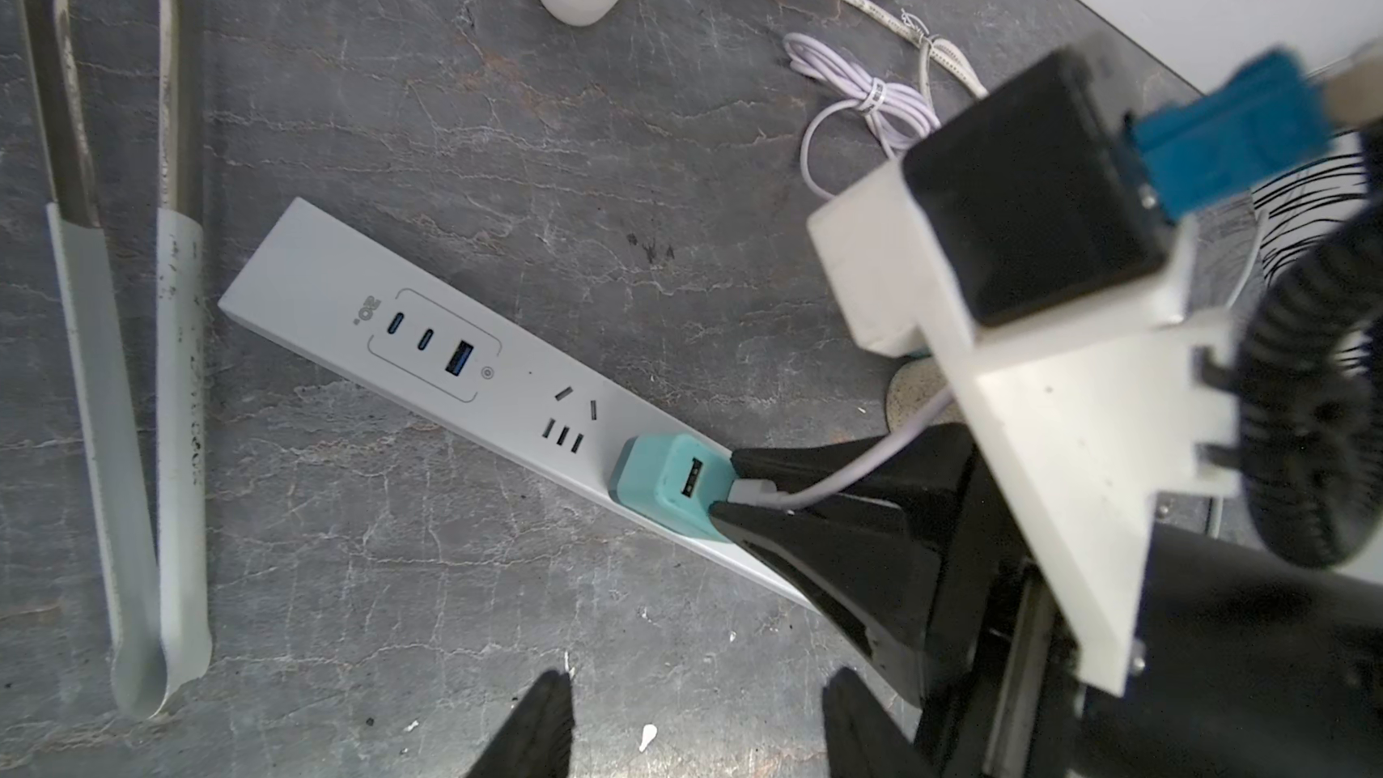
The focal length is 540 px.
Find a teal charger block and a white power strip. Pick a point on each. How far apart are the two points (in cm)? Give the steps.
Teal charger block: at (676, 474), depth ≈ 18.6 cm
White power strip: at (324, 292), depth ≈ 18.8 cm
Difference across the image ≈ 13.5 cm
Depth difference = 18.8 - 18.6 = 0.2 cm
Straight-line distance = sqrt(difference across the image^2 + depth difference^2) = sqrt(13.5^2 + 0.2^2) = 13.5 cm
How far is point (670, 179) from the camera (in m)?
0.293
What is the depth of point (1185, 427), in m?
0.091
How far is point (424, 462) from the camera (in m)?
0.221
